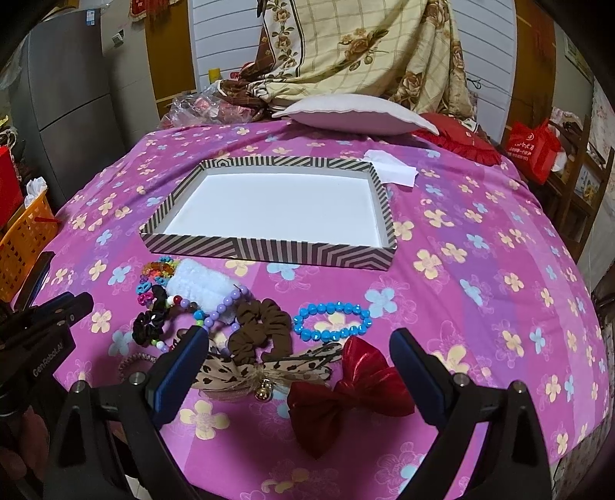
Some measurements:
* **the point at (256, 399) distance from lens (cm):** 17
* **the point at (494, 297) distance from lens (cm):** 23
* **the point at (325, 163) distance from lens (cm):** 40
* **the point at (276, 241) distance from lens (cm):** 25
